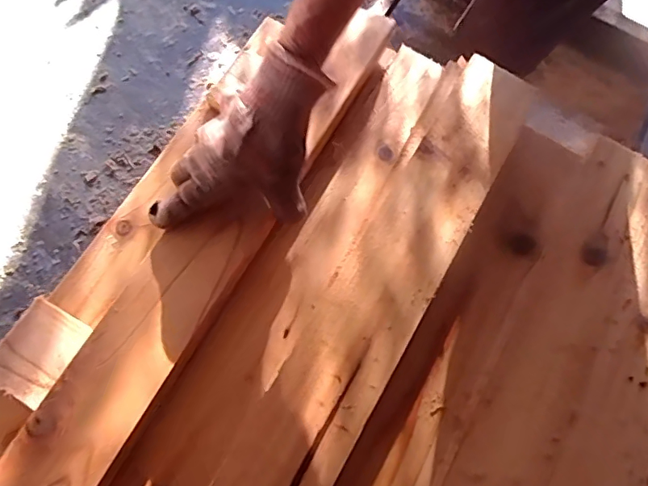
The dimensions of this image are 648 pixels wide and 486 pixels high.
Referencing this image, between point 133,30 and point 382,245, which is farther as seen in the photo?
point 133,30

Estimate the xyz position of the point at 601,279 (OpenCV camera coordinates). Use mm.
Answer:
(249, 33, 436)

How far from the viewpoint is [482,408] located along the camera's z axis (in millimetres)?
391

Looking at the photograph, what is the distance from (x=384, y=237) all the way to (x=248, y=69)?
0.24 meters

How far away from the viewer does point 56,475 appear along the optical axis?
0.32 meters

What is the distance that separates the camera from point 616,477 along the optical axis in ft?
1.26

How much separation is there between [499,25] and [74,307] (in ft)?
1.87

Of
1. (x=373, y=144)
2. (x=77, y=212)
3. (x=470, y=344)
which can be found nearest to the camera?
(x=470, y=344)

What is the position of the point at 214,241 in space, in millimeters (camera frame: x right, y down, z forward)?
(-89, -1, 388)

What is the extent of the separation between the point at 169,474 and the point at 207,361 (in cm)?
8.5

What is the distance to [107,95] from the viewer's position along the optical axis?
722 millimetres

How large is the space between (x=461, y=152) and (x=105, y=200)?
0.49 m

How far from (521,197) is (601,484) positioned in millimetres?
247

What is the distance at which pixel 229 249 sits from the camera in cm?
38.6

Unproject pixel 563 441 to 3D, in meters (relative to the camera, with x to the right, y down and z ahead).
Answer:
(0.191, 0.158, 0.387)

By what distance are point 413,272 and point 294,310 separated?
0.10m

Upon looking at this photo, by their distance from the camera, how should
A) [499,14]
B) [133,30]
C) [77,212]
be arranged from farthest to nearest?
[133,30] > [77,212] > [499,14]

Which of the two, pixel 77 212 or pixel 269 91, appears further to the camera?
pixel 77 212

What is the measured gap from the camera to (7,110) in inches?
27.59

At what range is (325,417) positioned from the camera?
34.1 cm

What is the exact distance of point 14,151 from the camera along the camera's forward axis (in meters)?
0.68

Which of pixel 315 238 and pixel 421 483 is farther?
pixel 315 238

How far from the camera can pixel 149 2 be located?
2.601 feet
